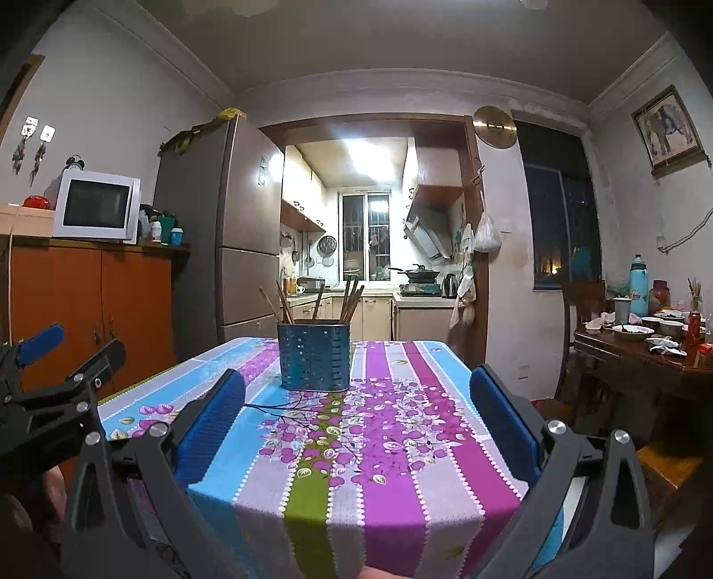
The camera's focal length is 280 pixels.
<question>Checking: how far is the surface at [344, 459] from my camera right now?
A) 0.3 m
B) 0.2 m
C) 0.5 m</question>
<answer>A)</answer>
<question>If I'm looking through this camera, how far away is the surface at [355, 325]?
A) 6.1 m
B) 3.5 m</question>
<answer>B)</answer>
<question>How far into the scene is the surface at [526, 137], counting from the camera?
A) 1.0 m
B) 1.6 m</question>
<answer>B)</answer>
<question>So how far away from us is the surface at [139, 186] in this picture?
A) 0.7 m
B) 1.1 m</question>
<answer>A)</answer>
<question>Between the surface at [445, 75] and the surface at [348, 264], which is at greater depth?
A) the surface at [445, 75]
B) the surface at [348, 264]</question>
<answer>B)</answer>
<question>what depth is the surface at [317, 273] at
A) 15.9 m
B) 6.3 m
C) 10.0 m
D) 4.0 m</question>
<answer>D)</answer>
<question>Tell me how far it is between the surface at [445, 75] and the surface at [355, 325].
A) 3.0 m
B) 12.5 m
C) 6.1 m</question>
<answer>A)</answer>
